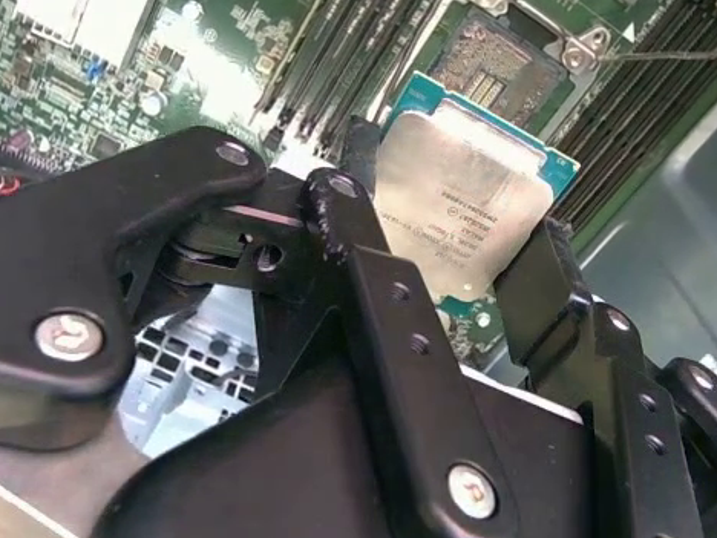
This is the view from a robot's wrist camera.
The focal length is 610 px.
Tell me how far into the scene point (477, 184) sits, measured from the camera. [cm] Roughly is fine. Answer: 14 cm.
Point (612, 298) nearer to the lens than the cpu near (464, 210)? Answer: No.
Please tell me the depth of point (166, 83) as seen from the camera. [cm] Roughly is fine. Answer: 27 cm.
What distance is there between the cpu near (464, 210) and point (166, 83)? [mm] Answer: 184 mm.
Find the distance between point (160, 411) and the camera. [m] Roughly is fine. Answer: 0.31 m.
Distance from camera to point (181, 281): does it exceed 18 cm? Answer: No.
